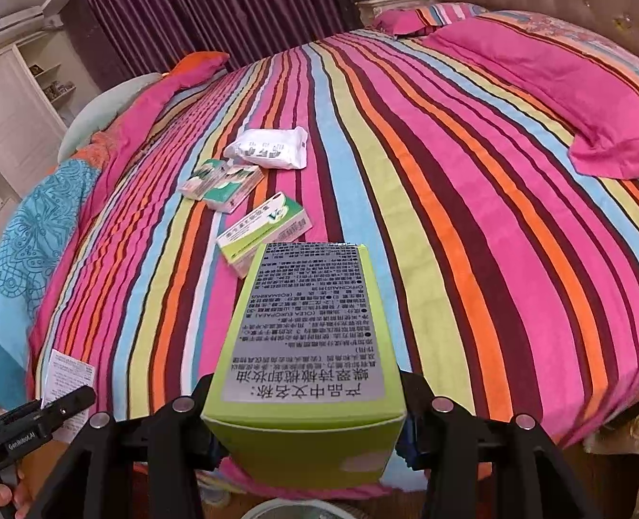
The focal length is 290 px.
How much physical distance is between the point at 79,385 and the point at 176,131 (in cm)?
81.7

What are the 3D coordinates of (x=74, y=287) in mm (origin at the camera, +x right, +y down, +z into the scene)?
(-469, 46, 412)

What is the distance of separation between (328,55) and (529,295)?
0.955 metres

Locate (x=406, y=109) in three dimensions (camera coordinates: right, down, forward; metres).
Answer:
(0.131, -0.228, 0.386)

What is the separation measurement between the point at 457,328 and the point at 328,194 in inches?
7.49

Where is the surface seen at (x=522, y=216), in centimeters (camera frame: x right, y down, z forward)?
(17.7, -4.0, 20.9)

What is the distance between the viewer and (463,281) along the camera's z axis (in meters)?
0.194

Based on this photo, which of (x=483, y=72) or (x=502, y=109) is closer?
(x=502, y=109)

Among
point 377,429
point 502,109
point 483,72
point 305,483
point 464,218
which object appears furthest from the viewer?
point 483,72

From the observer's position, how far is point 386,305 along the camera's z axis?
0.205 metres

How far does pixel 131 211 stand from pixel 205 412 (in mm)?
571

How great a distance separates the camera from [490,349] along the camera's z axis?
0.160 m

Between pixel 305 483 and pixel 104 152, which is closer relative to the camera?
pixel 305 483

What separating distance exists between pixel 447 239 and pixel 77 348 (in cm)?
48.4

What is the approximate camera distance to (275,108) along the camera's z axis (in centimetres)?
54.5

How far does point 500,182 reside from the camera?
23.9 centimetres

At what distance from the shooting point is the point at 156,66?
212.2 cm

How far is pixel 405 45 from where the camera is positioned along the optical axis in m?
0.674

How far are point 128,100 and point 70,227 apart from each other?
0.535 m

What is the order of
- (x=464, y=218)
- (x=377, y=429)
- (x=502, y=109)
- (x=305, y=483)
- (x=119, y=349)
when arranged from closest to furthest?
(x=377, y=429) < (x=305, y=483) < (x=464, y=218) < (x=119, y=349) < (x=502, y=109)

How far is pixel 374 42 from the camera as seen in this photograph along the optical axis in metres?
0.792

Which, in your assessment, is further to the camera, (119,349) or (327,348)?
(119,349)

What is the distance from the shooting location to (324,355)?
0.234 feet
